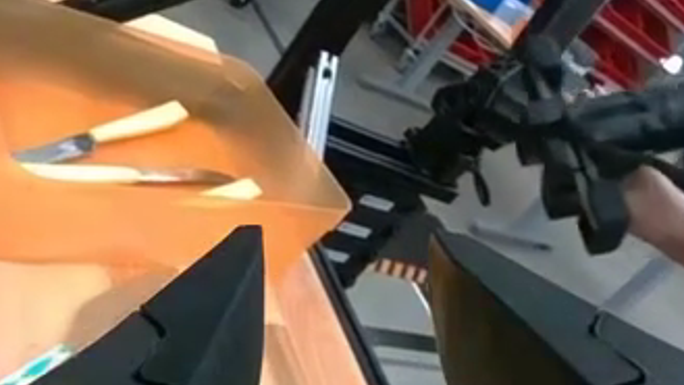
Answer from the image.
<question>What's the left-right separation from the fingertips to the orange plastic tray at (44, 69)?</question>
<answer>Left: 18.6 cm.</answer>
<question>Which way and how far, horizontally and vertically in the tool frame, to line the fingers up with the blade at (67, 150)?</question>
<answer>Left: 15.5 cm / down: 10.3 cm.</answer>
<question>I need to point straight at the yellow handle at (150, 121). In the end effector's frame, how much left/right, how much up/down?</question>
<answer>Left: 11.5 cm / down: 10.8 cm.</answer>
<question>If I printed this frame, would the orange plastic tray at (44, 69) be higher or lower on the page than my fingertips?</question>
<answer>Higher.</answer>
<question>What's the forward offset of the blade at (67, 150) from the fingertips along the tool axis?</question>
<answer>31.8 cm.</answer>
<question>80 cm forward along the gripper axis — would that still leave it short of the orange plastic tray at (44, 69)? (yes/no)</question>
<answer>No.</answer>
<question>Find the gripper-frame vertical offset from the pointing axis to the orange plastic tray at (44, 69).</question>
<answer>Down: 6.3 cm.</answer>
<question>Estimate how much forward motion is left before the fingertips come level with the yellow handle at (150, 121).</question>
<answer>39.4 cm.</answer>
